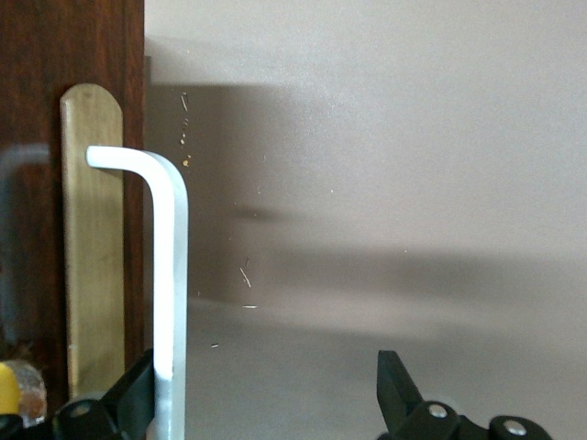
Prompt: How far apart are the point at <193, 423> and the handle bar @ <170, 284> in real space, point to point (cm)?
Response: 24.6 cm.

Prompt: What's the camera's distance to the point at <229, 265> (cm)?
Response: 28.3 cm.

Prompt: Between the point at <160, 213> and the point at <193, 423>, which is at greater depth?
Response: The point at <193, 423>.

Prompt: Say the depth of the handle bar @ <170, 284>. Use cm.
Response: 12.3 cm.

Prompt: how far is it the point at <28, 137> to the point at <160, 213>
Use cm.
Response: 5.3 cm.

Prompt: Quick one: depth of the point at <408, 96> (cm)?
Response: 24.3 cm.

